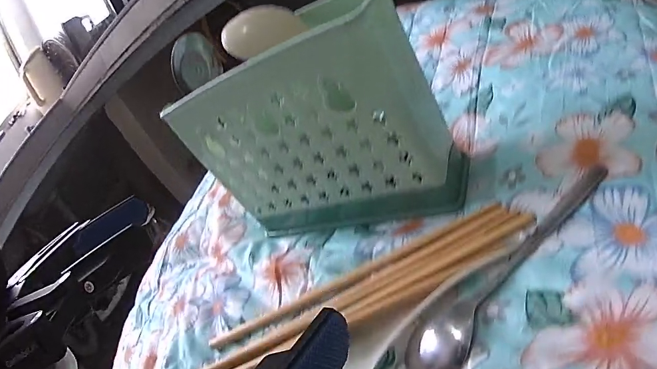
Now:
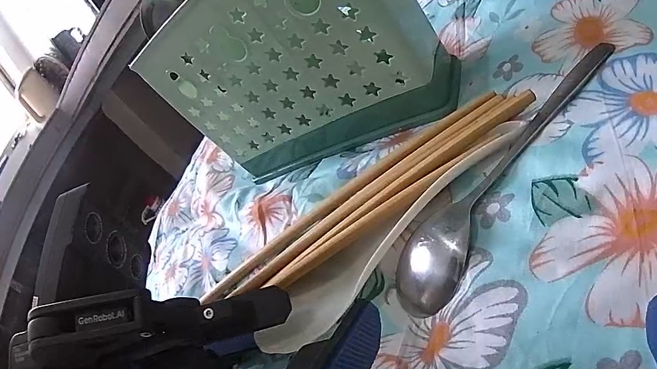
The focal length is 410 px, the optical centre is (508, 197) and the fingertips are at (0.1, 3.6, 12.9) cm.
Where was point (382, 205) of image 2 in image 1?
[398, 294]
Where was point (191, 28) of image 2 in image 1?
[227, 99]
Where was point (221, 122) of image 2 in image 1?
[244, 182]
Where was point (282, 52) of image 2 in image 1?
[313, 138]
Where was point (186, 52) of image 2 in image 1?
[219, 118]
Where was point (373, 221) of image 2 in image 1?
[390, 306]
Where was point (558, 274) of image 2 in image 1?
out of view
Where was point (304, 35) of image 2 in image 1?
[336, 129]
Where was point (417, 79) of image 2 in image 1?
[433, 179]
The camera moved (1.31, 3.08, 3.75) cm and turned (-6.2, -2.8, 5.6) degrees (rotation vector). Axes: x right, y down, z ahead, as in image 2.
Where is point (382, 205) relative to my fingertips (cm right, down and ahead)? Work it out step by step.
Same point in image 1: (398, 294)
Lens distortion: too large to triangulate
Depth: about 18.3 cm
Right of the camera: about -5.9 cm
Down from the camera: about 0.4 cm
From the fingertips = (right, down, depth) - fingertips = (-5.9, 0.4, 18.3) - (0.1, 3.6, 12.9) = (-6.0, -3.2, 5.4) cm
Between the fingers? no
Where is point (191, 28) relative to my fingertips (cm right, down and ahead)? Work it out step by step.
Same point in image 1: (227, 99)
Lens distortion: too large to triangulate
Depth: about 16.4 cm
Right of the camera: about -17.9 cm
Down from the camera: about -9.5 cm
From the fingertips = (right, down, depth) - fingertips = (-17.9, -9.5, 16.4) - (0.1, 3.6, 12.9) = (-18.0, -13.1, 3.5) cm
Between the fingers? no
